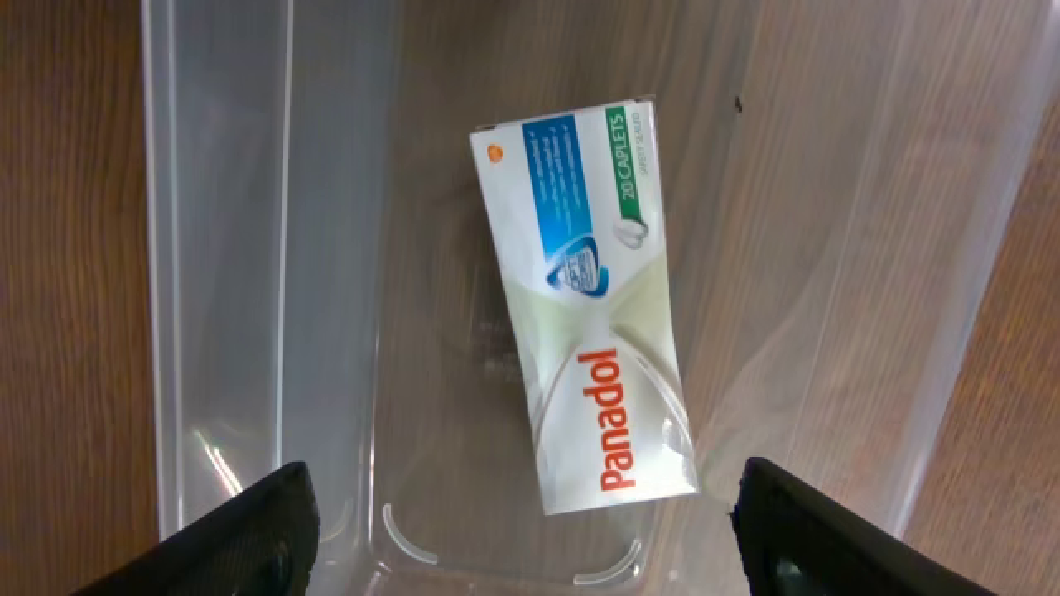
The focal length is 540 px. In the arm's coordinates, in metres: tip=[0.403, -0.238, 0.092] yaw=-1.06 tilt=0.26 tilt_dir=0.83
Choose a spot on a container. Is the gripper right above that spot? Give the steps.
Container: at (848, 110)
Spot straight below the gripper: (546, 369)
Gap right in the image ≈ 0.095 m
Gap up in the image ≈ 0.079 m
Image right, in the arm's axes = (cos(yaw), sin(yaw)) = (cos(-1.06), sin(-1.06)) = (0.489, -0.872)
Image up, in the arm's axes = (-sin(yaw), cos(yaw)) = (0.872, 0.489)
Move = gap right * image right + gap up * image up = 0.095 * (0.489, -0.872) + 0.079 * (0.872, 0.489) = (0.115, -0.044) m
Goal = tip + move = (0.403, -0.238) + (0.115, -0.044) = (0.518, -0.282) m
Distance to move = sqrt(0.115^2 + (-0.044)^2) = 0.123 m
Lined up (within 0.02 m)? 0.123 >= 0.02, so no
